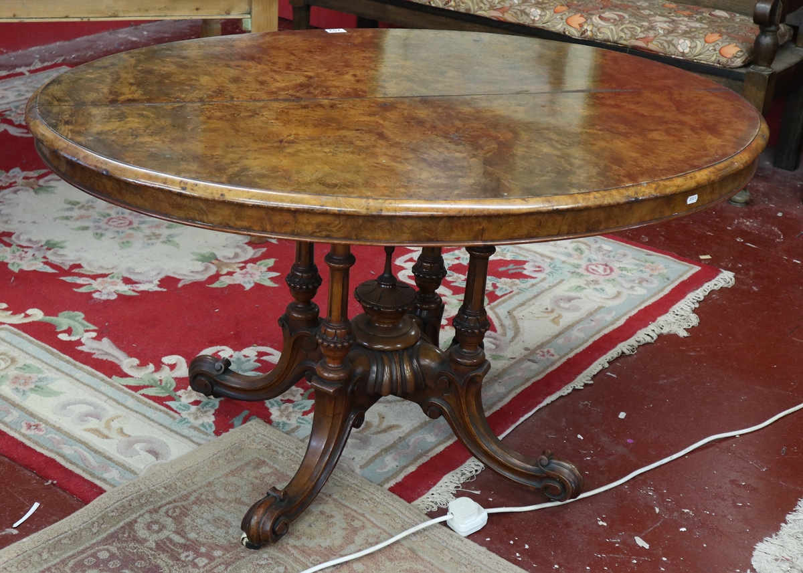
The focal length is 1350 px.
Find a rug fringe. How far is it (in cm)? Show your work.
Location: (632, 345)
Edges: (417, 506), (731, 273)
Size in the image = √((731 − 417)² + (506 − 273)²) = 391 px
Real size ≈ 88.2 cm
Distance = focal length × real size ÷ size in the image = 1350 × 88.2 ÷ 391 = 304.5 cm
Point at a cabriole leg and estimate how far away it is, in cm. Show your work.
Location: (326, 420)
Edges: (276, 541), (348, 247)
Size in the image = √((348 − 276)² + (541 − 247)²) = 303 px
Real size ≈ 53.2 cm
Distance = focal length × real size ÷ size in the image = 1350 × 53.2 ÷ 303 = 237.0 cm
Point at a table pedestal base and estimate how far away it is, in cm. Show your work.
Location: (376, 374)
Edges: (189, 371), (578, 470)
Size in the image = √((578 − 189)² + (470 − 371)²) = 401 px
Real size ≈ 73.6 cm
Distance = focal length × real size ÷ size in the image = 1350 × 73.6 ÷ 401 = 247.8 cm
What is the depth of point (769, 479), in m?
2.59
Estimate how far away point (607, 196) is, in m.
1.98
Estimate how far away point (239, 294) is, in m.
3.17
